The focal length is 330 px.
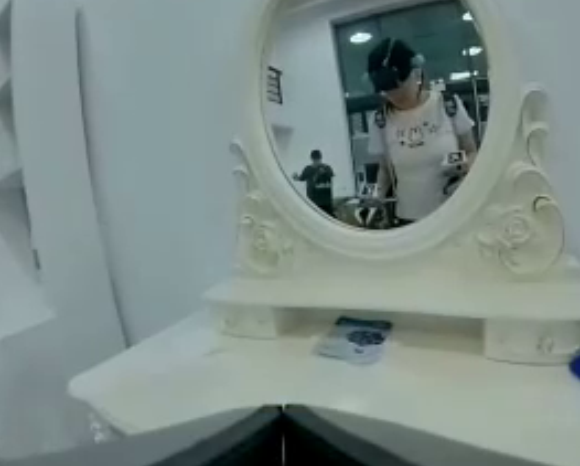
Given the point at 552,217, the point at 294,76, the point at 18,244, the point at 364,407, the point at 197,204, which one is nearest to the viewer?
the point at 364,407

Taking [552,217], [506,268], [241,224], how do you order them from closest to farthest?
[552,217] < [506,268] < [241,224]

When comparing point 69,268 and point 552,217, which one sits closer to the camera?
point 552,217

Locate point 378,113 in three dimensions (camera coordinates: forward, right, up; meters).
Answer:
(0.615, 0.170, 0.230)

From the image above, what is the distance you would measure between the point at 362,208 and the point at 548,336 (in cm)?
39.3

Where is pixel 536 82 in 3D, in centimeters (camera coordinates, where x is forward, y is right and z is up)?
(45.3, 40.6, 24.7)

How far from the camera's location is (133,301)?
111.0 cm

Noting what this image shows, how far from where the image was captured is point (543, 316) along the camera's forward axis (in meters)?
0.398

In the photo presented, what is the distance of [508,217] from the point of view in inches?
19.93

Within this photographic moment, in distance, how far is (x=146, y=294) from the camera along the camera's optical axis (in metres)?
1.059

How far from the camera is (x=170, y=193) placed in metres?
0.910

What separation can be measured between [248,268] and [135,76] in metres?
0.684

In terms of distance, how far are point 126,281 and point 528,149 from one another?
1.198 meters

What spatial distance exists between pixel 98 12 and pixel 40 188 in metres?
0.654

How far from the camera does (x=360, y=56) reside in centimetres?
60.6

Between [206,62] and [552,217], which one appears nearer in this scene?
[552,217]

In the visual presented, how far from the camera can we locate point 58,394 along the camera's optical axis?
0.925m

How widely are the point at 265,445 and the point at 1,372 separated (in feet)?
3.826

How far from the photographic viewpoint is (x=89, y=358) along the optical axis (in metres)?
1.042

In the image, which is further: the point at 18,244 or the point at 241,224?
the point at 18,244

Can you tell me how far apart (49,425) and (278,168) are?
3.686 feet

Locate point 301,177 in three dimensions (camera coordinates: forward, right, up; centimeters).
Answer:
(70.9, 2.4, 11.8)

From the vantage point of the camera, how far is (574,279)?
0.467 meters
